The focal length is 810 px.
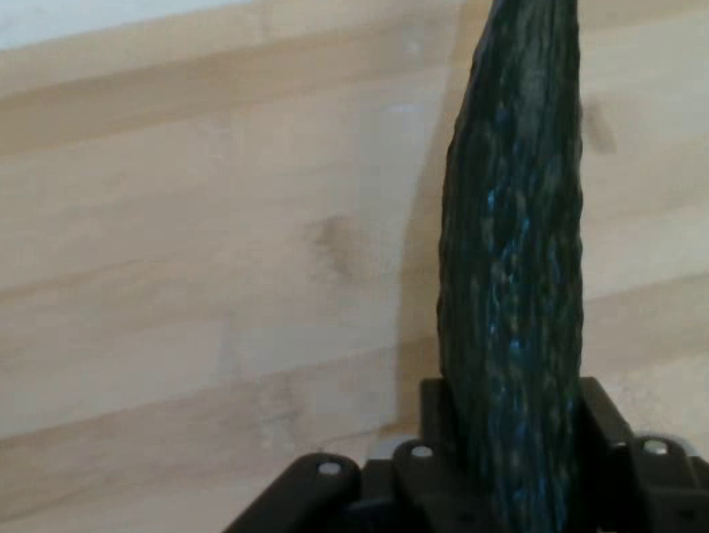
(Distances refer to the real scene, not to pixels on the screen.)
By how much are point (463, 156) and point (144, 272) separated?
13.2 centimetres

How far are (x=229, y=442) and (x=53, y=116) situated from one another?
13.0cm

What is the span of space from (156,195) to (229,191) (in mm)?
24

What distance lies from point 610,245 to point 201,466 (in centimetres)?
14.5

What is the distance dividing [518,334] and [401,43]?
0.547 feet

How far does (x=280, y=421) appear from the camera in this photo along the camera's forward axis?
0.243 m

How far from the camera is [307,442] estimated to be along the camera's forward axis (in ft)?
0.790

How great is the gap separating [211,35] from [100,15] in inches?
1.67

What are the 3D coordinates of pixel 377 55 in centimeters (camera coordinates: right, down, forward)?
(0.8, -7.5, 29.2)

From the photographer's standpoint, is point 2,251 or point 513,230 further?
point 2,251

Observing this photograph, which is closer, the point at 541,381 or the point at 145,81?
the point at 541,381

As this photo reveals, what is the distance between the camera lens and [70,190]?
273mm

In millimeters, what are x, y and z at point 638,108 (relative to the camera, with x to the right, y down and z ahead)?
(98, -54, 283)

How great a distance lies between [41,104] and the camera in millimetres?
285

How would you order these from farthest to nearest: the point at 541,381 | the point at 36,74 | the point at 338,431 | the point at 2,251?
the point at 36,74 → the point at 2,251 → the point at 338,431 → the point at 541,381

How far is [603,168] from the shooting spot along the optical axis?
10.78 inches

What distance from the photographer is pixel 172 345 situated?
25.3 centimetres

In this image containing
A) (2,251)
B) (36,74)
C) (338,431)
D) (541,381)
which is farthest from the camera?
(36,74)

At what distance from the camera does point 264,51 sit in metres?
0.293

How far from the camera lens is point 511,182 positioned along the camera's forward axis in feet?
0.524

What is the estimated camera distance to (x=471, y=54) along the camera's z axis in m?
0.291

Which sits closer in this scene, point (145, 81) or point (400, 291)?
point (400, 291)

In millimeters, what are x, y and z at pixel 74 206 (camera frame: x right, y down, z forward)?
(-92, -20, 271)
